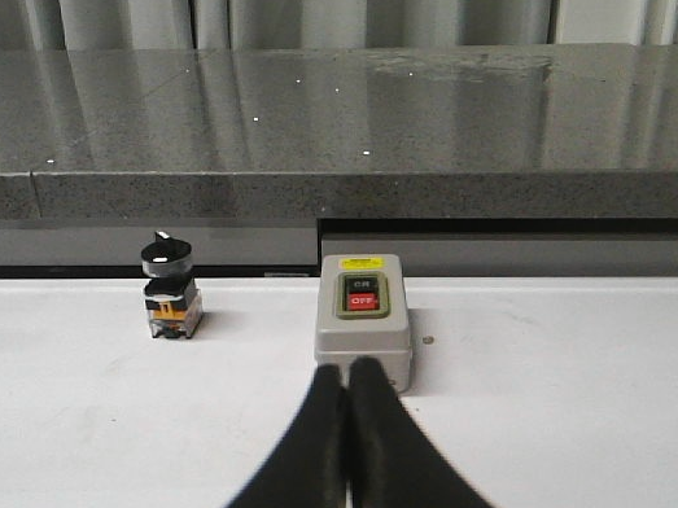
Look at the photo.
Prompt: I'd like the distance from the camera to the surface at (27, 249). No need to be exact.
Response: roughly 21 in

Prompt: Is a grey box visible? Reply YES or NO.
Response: YES

